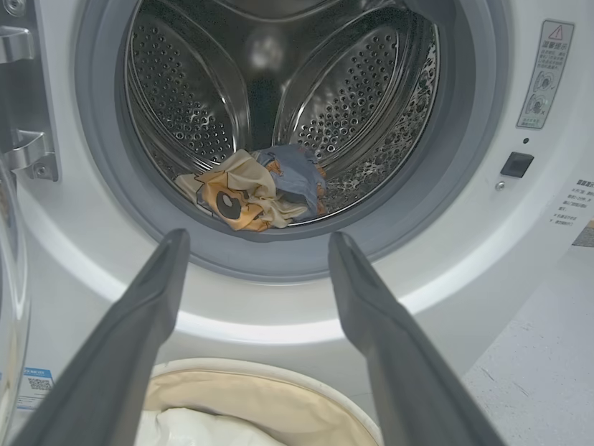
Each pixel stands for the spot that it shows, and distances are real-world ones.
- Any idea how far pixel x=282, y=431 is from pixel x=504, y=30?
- Approximately 48.8 centimetres.
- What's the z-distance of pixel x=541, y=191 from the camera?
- Around 34.0 centimetres.
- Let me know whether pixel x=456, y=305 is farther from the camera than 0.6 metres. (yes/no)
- No.
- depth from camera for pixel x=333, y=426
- Roughly 43.1 centimetres from the viewpoint.
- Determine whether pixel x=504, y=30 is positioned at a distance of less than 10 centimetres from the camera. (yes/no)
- No.
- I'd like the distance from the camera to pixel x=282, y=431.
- 46.6 centimetres from the camera.
